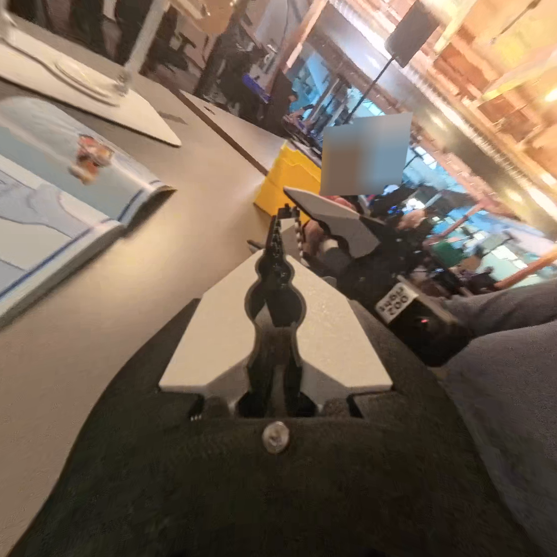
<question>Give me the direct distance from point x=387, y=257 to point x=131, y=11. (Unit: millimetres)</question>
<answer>2763 millimetres</answer>
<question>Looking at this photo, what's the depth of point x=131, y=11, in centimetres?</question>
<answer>174.2 centimetres</answer>
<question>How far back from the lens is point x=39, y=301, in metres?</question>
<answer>0.125 metres</answer>
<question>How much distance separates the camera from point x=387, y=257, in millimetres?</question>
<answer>216 millimetres</answer>
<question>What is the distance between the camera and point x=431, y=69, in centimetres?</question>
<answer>444.5 centimetres</answer>
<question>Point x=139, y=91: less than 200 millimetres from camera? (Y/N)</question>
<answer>N</answer>
